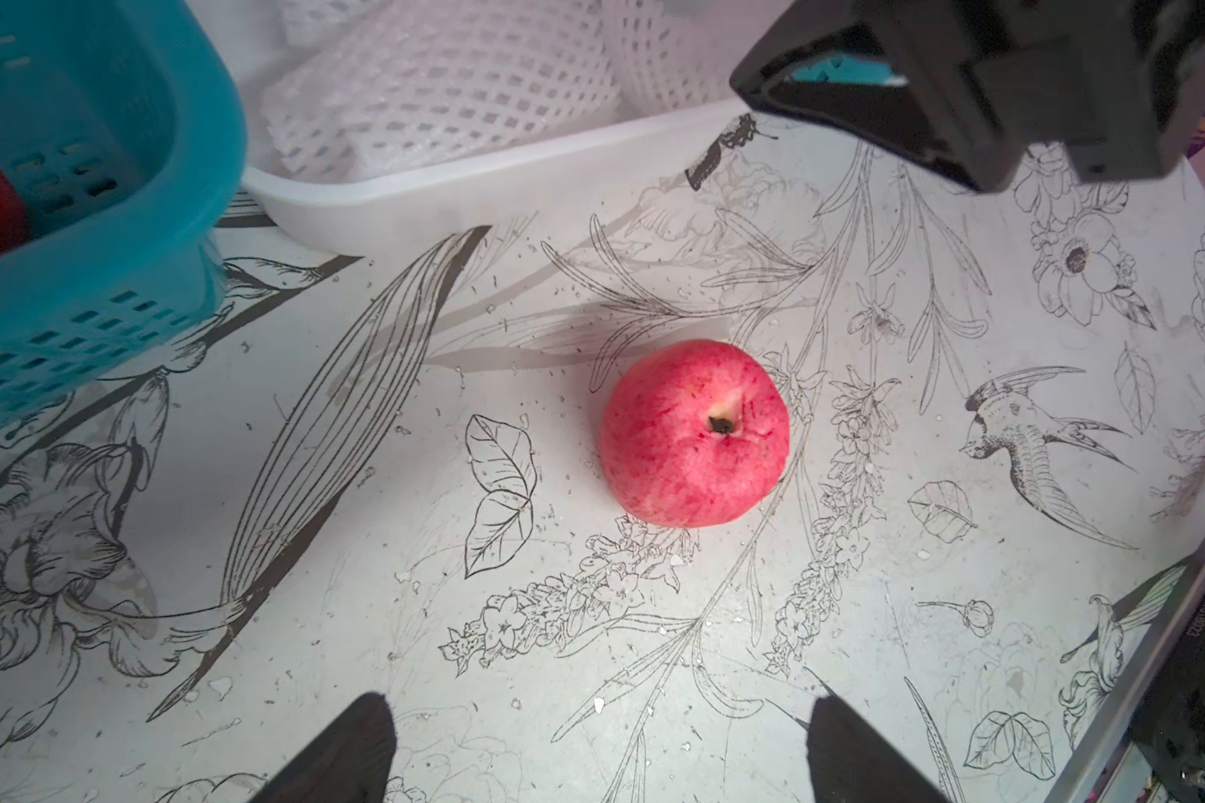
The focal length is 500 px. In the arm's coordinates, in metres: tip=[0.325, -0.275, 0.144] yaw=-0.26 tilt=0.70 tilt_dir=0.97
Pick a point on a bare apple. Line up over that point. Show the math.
Bare apple: pixel (695, 435)
Going straight down, the gripper lands at: (522, 618)
Offset right in the picture: about 0.051 m
Offset up in the picture: about 0.066 m
Picture right, in the arm's axes = (cos(yaw), sin(yaw)) = (cos(-0.26), sin(-0.26)) = (0.966, -0.257)
Picture up, in the arm's axes = (-sin(yaw), cos(yaw)) = (0.257, 0.966)
Move = offset right * picture right + offset up * picture up = 0.051 * (0.966, -0.257) + 0.066 * (0.257, 0.966) = (0.066, 0.051) m
Target = tip + move = (0.325, -0.275) + (0.066, 0.051) = (0.391, -0.224) m
Length of the move = sqrt(0.066^2 + 0.051^2) = 0.083 m
Lined up to begin with (within 0.02 m)? 0.083 >= 0.02, so no
